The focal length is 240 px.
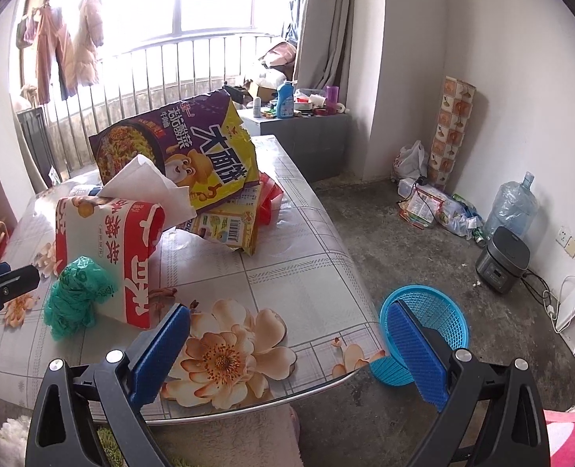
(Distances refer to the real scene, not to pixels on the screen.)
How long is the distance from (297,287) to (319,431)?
20.11 inches

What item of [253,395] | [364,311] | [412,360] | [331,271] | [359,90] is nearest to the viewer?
[412,360]

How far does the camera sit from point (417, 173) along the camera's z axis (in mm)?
1359

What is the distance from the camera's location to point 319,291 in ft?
0.805

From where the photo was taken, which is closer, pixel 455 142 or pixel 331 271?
pixel 331 271

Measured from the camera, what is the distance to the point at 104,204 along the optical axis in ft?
0.673

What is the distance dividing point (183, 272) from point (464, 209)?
150.1 centimetres

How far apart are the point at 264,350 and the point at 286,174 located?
33.7 centimetres

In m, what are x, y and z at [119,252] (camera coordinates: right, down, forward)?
(-0.162, 0.017, 0.195)

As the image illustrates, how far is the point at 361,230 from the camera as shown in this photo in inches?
43.38

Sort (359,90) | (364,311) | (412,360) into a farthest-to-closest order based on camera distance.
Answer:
(359,90) → (364,311) → (412,360)

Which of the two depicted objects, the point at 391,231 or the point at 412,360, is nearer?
the point at 412,360

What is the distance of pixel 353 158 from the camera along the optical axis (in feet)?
4.851

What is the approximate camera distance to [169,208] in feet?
0.755

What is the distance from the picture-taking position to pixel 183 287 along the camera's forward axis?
24.1 centimetres

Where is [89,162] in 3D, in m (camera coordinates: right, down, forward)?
(-2.075, -0.759, 1.844)

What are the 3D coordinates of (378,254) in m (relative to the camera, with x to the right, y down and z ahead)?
(0.386, 0.089, 0.982)

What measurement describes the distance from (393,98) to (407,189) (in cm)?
55.6

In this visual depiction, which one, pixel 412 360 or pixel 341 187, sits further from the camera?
pixel 341 187

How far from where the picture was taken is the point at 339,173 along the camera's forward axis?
151.8 centimetres

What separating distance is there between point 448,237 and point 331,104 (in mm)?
964

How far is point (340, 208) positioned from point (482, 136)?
1.076m

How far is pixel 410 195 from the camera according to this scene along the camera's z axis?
4.126 feet
